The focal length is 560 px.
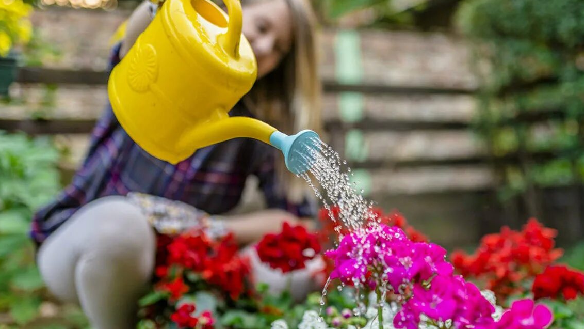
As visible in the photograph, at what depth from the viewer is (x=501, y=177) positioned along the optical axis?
3.80m

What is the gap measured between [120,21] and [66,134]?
1944 mm

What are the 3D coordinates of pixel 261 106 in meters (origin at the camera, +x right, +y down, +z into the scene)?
(-0.08, -0.16, 1.50)

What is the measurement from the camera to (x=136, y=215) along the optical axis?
46.3 inches

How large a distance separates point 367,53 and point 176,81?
15.4 ft

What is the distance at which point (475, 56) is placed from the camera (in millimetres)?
3747

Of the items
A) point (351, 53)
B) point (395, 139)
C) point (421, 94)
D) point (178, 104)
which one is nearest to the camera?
point (178, 104)

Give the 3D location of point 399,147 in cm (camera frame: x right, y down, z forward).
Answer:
(79, -12, 414)

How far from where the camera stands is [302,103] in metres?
1.42

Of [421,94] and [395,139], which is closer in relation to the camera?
[421,94]

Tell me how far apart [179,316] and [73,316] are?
1068 millimetres

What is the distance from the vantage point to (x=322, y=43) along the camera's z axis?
4885 millimetres

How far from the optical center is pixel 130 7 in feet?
14.1

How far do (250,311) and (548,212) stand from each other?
2.96m

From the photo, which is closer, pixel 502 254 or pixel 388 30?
pixel 502 254

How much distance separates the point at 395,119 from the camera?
366cm

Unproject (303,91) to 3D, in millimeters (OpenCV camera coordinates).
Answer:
(28, -184, 1426)

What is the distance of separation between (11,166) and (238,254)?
85 centimetres

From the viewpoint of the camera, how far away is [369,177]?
3.66 m

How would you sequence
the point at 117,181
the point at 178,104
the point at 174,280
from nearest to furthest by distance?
the point at 178,104 → the point at 174,280 → the point at 117,181

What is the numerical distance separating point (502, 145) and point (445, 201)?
21.3 inches

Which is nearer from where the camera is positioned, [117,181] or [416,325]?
[416,325]

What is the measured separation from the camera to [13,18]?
1.50 m
